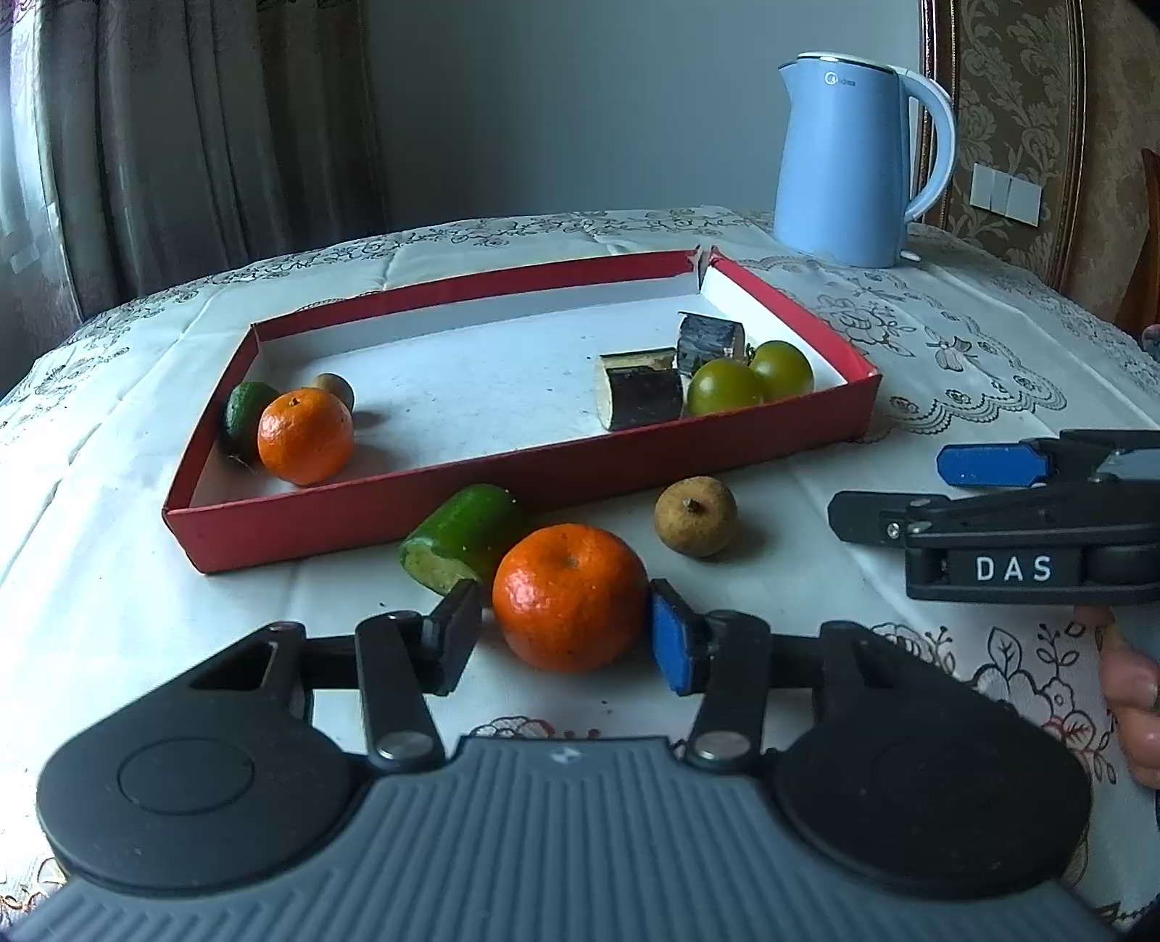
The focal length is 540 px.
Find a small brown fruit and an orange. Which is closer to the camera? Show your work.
Small brown fruit: pixel (694, 518), depth ≈ 17.1 cm
Orange: pixel (570, 590), depth ≈ 12.8 cm
Comparison: 12.8 < 17.1
Closer to the camera: orange
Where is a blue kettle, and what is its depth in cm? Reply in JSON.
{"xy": [843, 207], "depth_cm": 45.2}
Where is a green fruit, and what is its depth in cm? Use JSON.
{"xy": [723, 384], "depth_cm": 22.4}
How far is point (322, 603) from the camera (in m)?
0.169
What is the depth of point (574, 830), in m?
0.047
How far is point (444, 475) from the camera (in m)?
0.174
